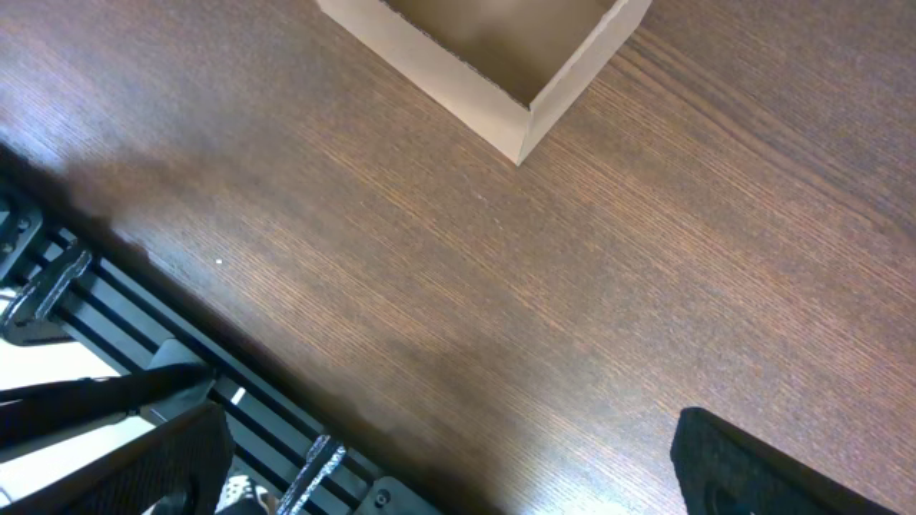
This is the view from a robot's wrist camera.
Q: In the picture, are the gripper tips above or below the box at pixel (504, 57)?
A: In the picture, the gripper tips are below the box at pixel (504, 57).
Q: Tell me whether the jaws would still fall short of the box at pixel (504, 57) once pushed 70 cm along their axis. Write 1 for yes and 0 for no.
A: 0
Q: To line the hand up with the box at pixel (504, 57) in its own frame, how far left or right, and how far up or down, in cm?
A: It's 3.5 cm to the right and 6.2 cm up in the gripper's frame.
